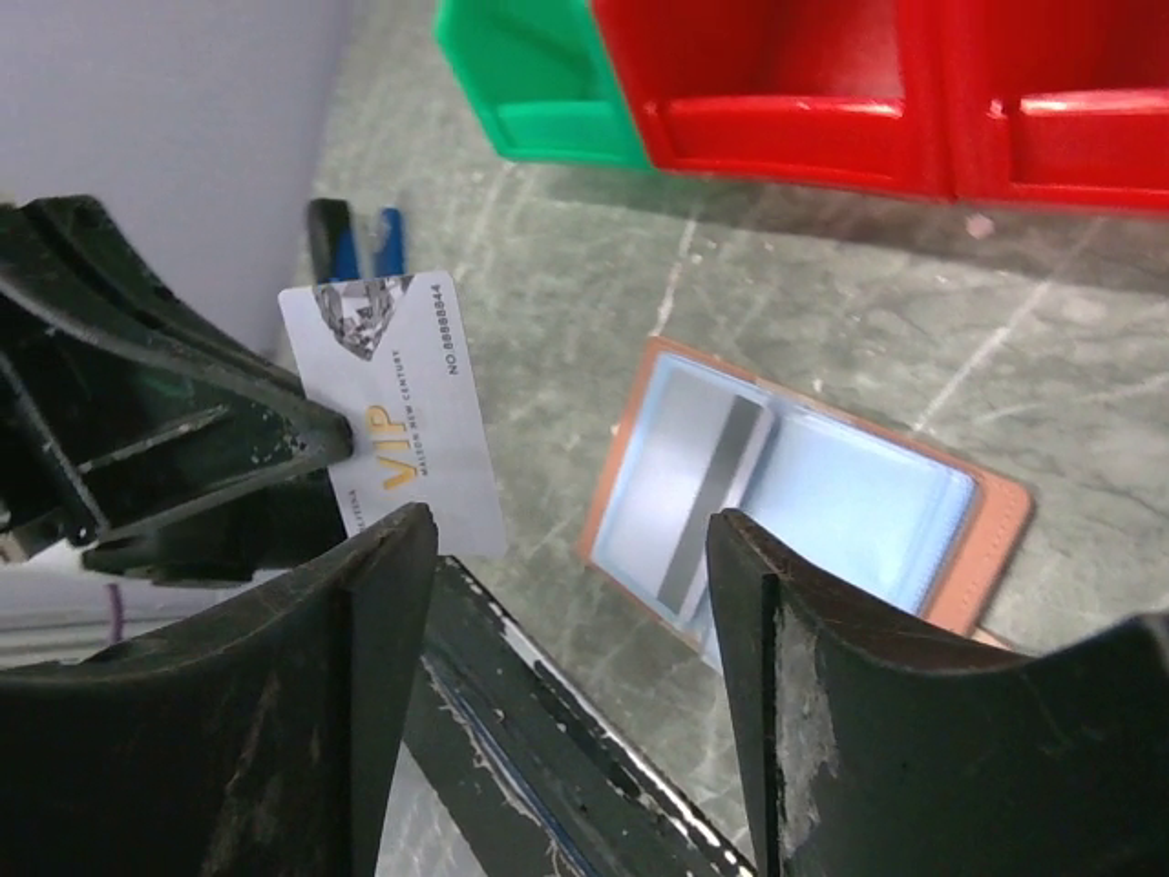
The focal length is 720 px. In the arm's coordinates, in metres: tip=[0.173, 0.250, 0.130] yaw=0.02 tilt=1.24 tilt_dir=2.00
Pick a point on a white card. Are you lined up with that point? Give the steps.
White card: at (379, 346)
Going straight down, the gripper lands at: (865, 528)
Gap right in the image: about -0.071 m
Gap up in the image: about 0.049 m
Image right, in the arm's axes = (cos(yaw), sin(yaw)) = (cos(0.02), sin(0.02)) = (1.000, 0.020)
Image up, in the arm's axes = (-sin(yaw), cos(yaw)) = (-0.020, 1.000)
Move = gap right * image right + gap up * image up = -0.071 * (1.000, 0.020) + 0.049 * (-0.020, 1.000) = (-0.072, 0.048) m
New position = tip + move = (0.173, 0.250) + (-0.072, 0.048) = (0.101, 0.298) m
Length of the move = sqrt((-0.072)^2 + 0.048^2) = 0.087 m
Lined up (within 0.02 m)? 0.087 >= 0.02, so no
